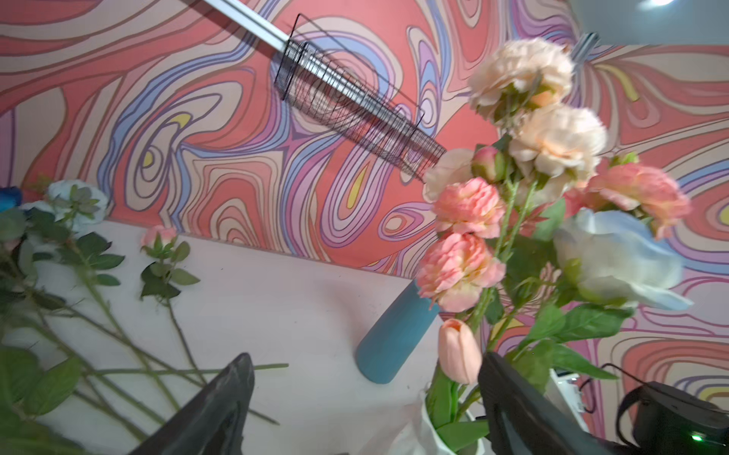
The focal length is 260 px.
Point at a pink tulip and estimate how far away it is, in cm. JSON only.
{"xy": [459, 349], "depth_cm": 19.3}
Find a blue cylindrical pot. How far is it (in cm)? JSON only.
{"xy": [393, 337], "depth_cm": 50.2}
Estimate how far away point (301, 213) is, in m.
0.733
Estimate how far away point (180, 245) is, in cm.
52.0
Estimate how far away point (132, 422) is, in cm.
30.3
